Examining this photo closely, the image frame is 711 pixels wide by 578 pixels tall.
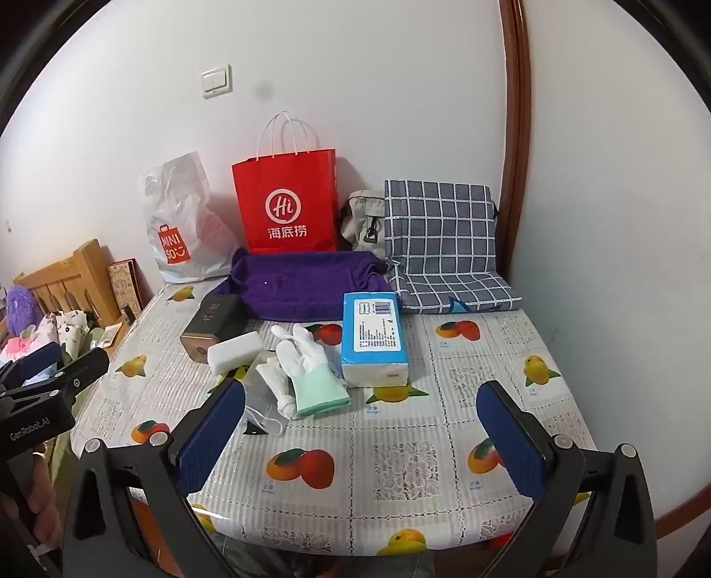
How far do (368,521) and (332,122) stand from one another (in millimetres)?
779

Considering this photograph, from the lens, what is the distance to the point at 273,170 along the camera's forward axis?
1.758ft

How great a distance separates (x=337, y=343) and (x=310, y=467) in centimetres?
21.9

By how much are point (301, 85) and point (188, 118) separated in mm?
333

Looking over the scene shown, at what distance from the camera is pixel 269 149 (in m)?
0.607

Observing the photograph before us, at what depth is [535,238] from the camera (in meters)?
0.607

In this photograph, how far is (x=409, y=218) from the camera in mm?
555

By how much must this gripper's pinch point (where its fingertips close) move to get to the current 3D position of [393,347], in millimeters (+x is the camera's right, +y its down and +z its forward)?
(42, 25, 238)

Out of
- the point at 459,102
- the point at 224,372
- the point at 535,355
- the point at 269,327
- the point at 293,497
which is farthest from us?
the point at 459,102

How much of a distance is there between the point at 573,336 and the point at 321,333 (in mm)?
547

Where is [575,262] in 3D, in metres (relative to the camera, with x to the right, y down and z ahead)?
(0.468, -0.089, 0.463)

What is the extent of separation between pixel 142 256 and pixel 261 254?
21.82 inches

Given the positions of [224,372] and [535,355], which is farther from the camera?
[535,355]

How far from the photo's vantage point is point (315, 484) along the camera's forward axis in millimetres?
264

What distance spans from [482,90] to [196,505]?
3.324ft

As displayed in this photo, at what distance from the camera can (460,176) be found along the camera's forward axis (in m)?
0.667

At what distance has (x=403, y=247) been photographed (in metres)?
0.577

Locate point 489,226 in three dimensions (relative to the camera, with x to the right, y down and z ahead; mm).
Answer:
(303, -181, 582)

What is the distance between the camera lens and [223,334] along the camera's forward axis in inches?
15.97

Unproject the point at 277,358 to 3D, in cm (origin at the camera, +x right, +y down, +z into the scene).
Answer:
(-12.0, 7.8, 36.9)

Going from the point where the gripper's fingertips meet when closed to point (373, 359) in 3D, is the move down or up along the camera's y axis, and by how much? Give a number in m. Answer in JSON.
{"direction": "down", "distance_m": 0.037}

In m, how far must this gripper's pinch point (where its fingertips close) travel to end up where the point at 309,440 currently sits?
0.240

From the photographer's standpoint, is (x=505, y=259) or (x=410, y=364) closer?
(x=410, y=364)

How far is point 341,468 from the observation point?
0.283 m

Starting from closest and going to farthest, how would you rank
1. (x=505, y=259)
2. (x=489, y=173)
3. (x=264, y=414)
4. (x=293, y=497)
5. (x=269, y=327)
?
(x=293, y=497) → (x=264, y=414) → (x=269, y=327) → (x=489, y=173) → (x=505, y=259)

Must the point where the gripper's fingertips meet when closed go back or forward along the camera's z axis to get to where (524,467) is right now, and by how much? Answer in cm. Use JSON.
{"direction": "back", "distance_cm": 6.6}

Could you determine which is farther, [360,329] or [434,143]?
[434,143]
